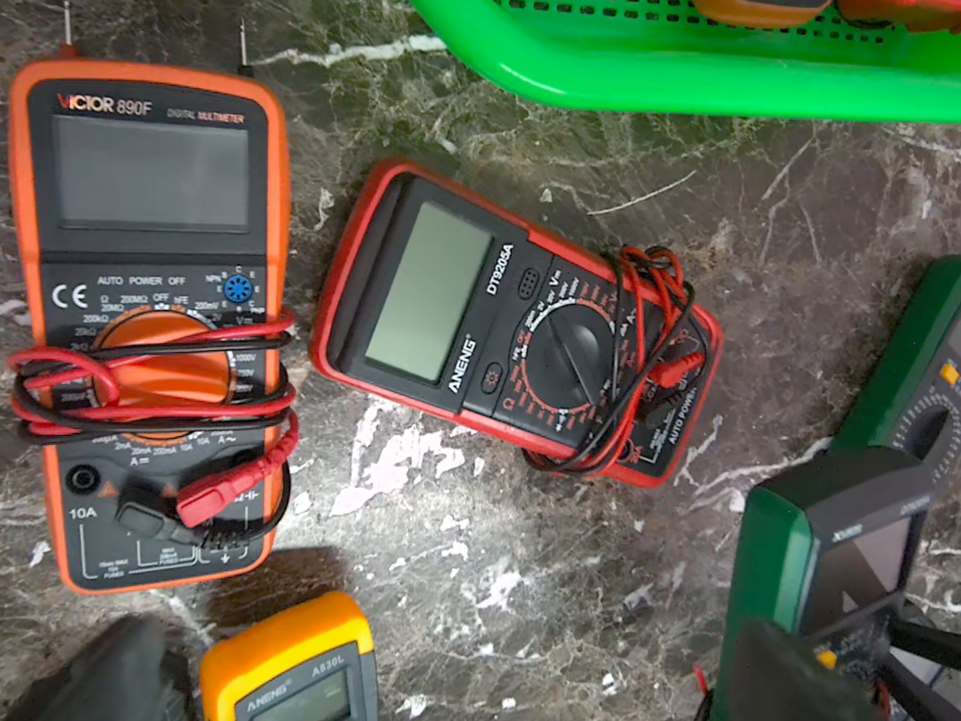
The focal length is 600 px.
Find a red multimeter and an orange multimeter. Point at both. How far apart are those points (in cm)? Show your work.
Red multimeter: at (473, 319), depth ~ 24.5 cm
Orange multimeter: at (152, 181), depth ~ 18.8 cm
Difference in the image plane ~ 11.1 cm
Depth difference = 24.5 - 18.8 = 5.7 cm
Total distance = sqrt(difference in the image plane**2 + depth difference**2) = sqrt(11.1**2 + 5.7**2) = 12.5 cm
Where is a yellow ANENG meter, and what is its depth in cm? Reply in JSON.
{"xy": [288, 680], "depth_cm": 23.8}
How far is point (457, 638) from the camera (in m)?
0.308
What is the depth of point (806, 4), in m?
0.269
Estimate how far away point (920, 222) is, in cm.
37.2
